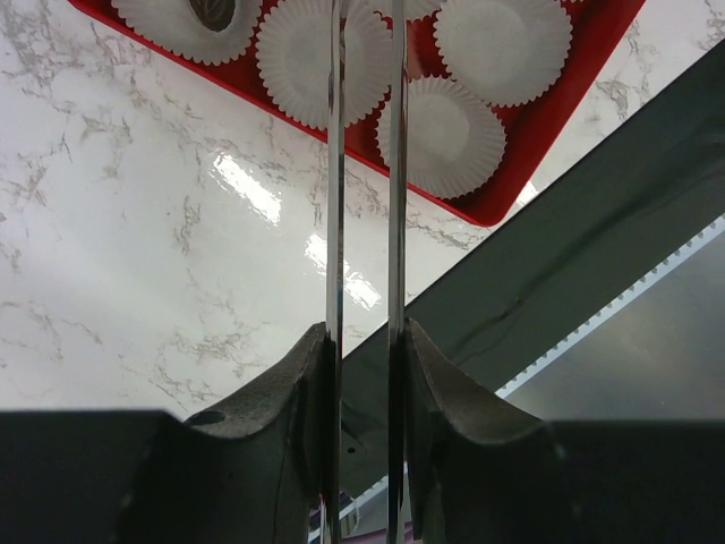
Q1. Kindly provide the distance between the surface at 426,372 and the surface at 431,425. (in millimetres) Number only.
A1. 22

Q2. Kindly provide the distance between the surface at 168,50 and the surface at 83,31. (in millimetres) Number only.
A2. 63

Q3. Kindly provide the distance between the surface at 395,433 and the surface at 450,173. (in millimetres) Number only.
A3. 198

